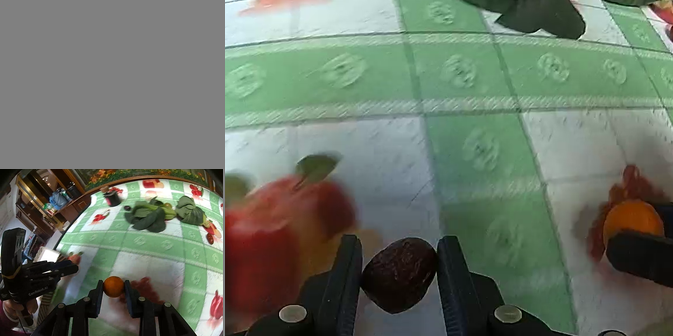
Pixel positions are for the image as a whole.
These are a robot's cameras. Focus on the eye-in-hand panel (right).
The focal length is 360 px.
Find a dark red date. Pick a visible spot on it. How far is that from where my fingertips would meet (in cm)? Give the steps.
Where the fingertips would meet: pixel (397, 256), depth ≈ 13.1 cm
Dark red date: pixel (400, 274), depth ≈ 11.4 cm
Forward = object depth − fingertip depth = 11.4 − 13.1 = -1.7 cm
Right of the fingertips ≈ 0.1 cm
Down from the fingertips ≈ 0.2 cm
Total distance = √(forward² + right² + down²) = √((-1.7)² + 0.1² + 0.2²) = 1.7 cm
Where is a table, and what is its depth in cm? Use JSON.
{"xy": [343, 73], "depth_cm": 19.8}
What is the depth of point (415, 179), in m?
0.176
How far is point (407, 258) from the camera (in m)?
0.118
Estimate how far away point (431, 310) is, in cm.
15.0
